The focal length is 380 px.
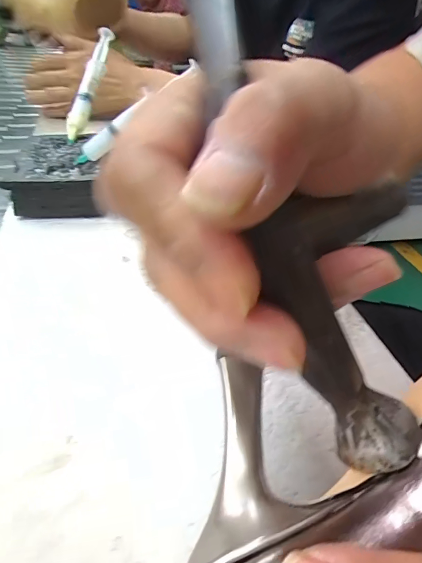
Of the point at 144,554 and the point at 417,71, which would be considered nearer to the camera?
the point at 144,554

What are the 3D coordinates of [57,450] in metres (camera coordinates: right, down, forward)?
(-0.070, 0.077, 0.174)

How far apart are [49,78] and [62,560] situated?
22.22 inches

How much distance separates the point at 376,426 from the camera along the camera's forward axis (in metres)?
0.121

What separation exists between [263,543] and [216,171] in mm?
106

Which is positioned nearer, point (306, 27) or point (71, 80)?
point (71, 80)

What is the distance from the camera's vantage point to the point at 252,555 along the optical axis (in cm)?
10.9

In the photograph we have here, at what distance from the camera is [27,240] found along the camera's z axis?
1.060ft

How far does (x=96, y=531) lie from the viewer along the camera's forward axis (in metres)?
0.151

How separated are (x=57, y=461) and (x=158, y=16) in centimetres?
80.5

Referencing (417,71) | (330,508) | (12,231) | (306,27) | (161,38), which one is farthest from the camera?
(161,38)

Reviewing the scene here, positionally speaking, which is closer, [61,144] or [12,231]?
[12,231]

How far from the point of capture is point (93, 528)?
0.152 meters

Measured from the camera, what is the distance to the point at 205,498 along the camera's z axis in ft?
0.544

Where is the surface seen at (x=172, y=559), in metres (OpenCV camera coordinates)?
(-0.015, 0.108, 0.147)

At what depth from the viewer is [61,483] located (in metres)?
0.163

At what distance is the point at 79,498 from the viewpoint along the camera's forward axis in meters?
0.159

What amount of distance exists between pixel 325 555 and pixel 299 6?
0.694 meters

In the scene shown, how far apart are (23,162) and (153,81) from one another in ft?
0.960

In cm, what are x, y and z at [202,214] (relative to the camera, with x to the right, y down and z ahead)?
(-0.2, -1.5, 8.2)

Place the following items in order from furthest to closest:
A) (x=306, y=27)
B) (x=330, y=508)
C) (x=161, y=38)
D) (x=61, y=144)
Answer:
(x=161, y=38) > (x=306, y=27) > (x=61, y=144) > (x=330, y=508)

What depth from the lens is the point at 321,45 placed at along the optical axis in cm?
49.3

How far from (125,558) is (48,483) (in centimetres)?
4.5
